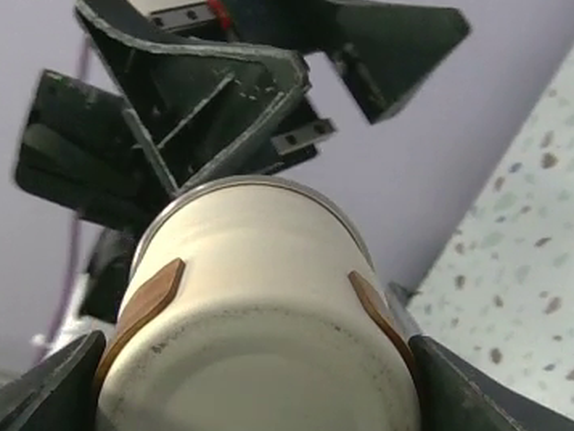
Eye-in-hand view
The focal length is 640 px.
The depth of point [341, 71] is 332 millimetres.
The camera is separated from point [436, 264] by 786 millimetres.
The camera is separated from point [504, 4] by 711 millimetres.
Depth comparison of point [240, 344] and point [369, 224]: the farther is point [369, 224].
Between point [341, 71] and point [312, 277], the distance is 228 millimetres.
